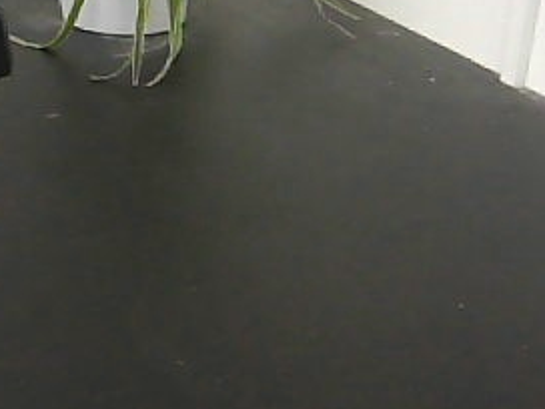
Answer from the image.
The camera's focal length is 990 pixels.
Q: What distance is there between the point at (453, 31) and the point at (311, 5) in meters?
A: 0.215 meters.
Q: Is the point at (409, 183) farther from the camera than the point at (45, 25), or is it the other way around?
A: The point at (45, 25).
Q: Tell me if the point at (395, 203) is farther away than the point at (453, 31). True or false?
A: False.
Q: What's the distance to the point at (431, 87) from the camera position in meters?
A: 1.028 meters.
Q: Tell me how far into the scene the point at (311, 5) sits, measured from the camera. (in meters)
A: 1.268 meters.
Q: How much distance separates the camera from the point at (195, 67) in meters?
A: 1.040 meters.
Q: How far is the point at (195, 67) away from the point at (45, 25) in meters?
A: 0.206 meters.
